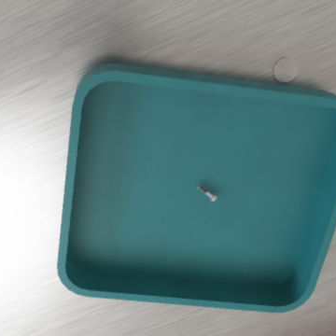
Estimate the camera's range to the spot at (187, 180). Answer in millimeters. 456
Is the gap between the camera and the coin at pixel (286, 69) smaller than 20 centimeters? No
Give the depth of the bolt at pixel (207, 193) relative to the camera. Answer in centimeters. 45.8
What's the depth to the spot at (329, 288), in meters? 0.532
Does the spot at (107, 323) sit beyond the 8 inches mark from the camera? Yes
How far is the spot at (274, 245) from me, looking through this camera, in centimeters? 49.7
